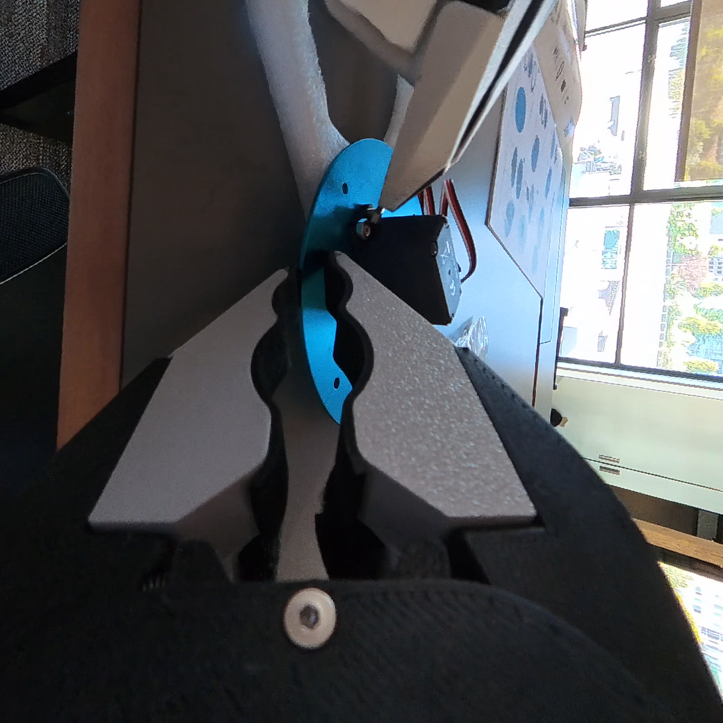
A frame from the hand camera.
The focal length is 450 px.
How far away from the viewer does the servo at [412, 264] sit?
Approx. 0.16 m.

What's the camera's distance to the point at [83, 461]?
Approx. 0.07 m.

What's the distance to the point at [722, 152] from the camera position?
Approx. 2.95 m.

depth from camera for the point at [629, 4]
Approx. 3.05 m.

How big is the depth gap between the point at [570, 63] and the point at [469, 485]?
Approx. 0.43 m.

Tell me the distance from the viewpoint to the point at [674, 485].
Approx. 4.55 m.

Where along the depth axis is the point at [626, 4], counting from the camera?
Approx. 3.06 m.

